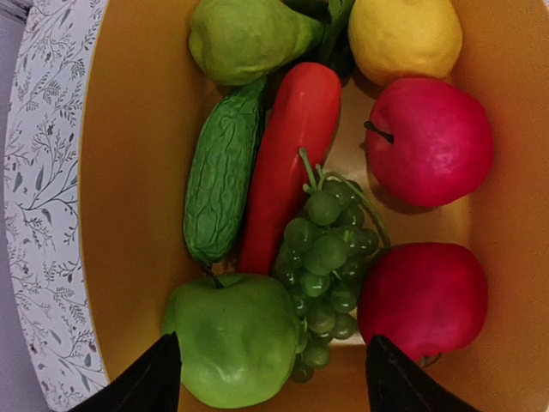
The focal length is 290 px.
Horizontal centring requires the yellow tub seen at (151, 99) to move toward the right.
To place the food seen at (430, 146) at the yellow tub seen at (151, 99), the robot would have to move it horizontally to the left in the image.
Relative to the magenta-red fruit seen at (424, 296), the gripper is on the left.
